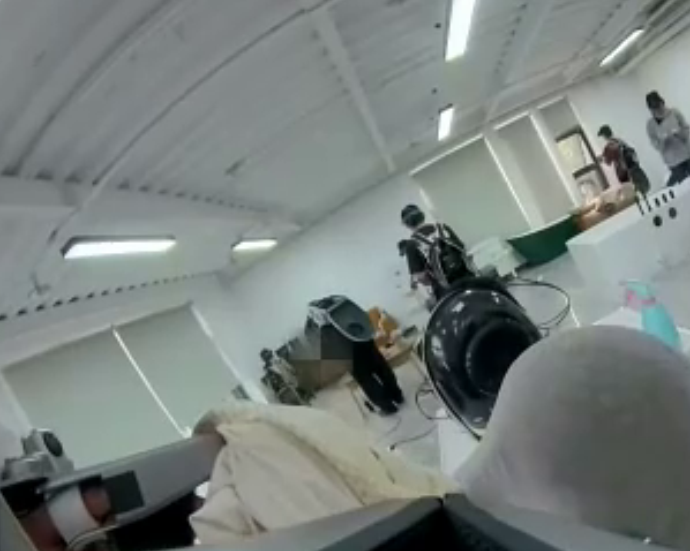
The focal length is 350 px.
**Question:** Tell me the distance from the camera to the garment near <294, 473>.
**Answer:** 0.17m.

**Question:** Say the depth of the spot at pixel <400, 418>.
**Answer:** Looks like 3.02m.

**Question:** Find the distance between the spot at pixel <296, 356> and the camera.
**Answer:** 5.59m from the camera.

**Question:** Quick one: depth of the spot at pixel <379, 220>?
**Answer:** That's 5.29m.

**Question:** Is the spot at pixel <488, 144> nearer the camera than the spot at pixel <495, 54>, or is it the reverse?
**Answer:** The spot at pixel <495, 54>, it seems.

**Question:** Where along the depth axis is the spot at pixel <257, 123>, counting from the camera?
**Answer:** That's 3.03m.

**Question:** At what distance from the camera does the spot at pixel <370, 358> appear?
**Answer:** The spot at pixel <370, 358> sits about 3.15m away.

**Question:** Between the garment near <294, 473> and the spot at pixel <296, 356>, how far is it?
**Answer:** About 5.60m apart.

